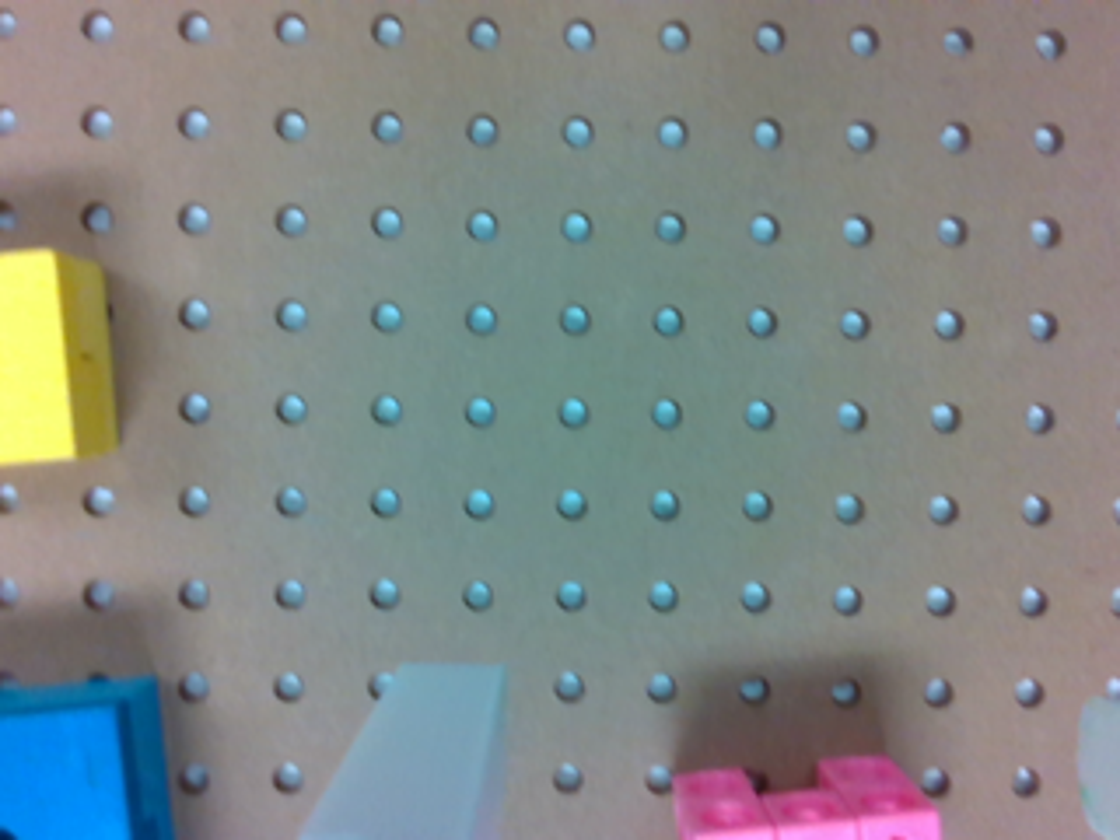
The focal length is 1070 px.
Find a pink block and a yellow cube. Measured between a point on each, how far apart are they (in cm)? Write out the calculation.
Pink block: at (719, 806), depth ≈ 26.3 cm
Yellow cube: at (57, 355), depth ≈ 24.8 cm
Difference across the image ≈ 18.8 cm
Depth difference = 26.3 − 24.8 = 1.5 cm
Distance = √(difference across the image² + depth difference²) = √(18.8² + 1.5²) = 18.9 cm
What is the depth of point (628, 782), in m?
0.28
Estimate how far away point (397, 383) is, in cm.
28.0
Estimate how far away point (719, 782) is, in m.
0.28
